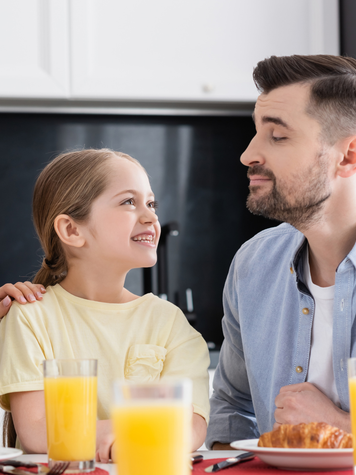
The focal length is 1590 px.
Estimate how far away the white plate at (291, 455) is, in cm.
199.7
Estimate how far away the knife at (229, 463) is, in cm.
204.0
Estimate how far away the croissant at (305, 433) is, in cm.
202.8
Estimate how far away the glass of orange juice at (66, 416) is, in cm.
200.9
